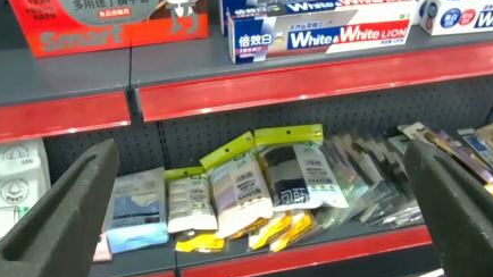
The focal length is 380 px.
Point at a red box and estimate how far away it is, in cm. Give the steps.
Pixel: (91, 6)
Endpoints: (14, 9), (206, 9)
Span in pixels = 206 - 14 = 192 px
Physical span ≈ 23.4 cm
Depth = focal length × physical span / span in pixels = 380 × 23.4 / 192 = 46.3 cm
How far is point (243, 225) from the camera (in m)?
0.736
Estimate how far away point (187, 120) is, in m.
0.822
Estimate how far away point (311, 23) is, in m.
0.443
